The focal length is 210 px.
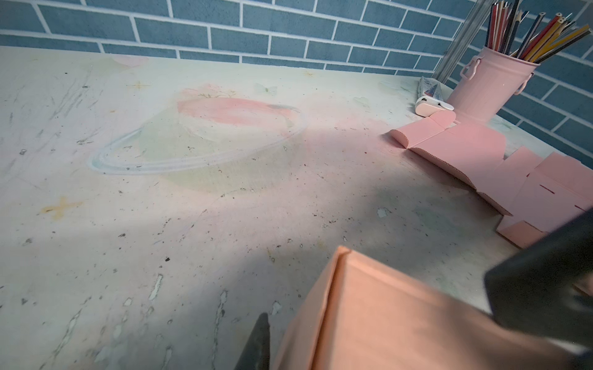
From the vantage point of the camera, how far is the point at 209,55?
44.3 cm

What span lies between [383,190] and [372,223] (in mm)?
58

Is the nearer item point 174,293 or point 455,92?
point 174,293

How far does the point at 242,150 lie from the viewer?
25.5 cm

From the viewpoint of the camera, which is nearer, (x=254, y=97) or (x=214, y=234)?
(x=214, y=234)

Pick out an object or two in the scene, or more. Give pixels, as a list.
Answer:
- box wall [401, 320]

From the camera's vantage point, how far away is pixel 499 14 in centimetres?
35.6

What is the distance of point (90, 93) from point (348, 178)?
0.355 metres

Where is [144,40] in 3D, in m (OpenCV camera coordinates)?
(-0.272, -0.285, 0.392)

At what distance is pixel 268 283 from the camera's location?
0.157 m

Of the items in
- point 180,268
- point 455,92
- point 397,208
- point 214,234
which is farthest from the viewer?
point 455,92

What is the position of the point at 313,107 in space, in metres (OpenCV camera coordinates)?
(0.044, -0.155, 0.367)

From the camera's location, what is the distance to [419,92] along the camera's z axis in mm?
505

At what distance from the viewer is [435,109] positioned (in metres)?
0.415

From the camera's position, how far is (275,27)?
450mm

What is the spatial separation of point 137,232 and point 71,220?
0.167 ft

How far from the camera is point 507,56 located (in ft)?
1.167

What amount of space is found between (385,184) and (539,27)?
0.352 meters
